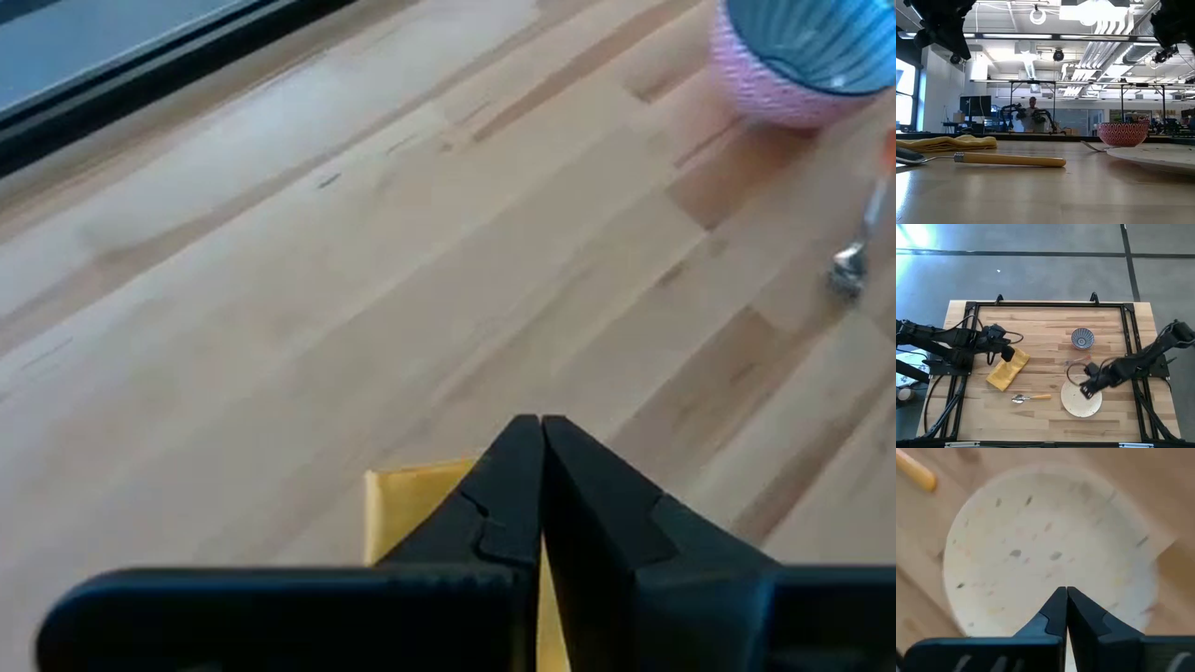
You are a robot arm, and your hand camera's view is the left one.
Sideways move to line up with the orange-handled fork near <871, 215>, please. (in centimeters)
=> right 23.1 cm
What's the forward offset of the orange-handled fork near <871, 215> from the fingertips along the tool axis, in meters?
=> 0.296 m
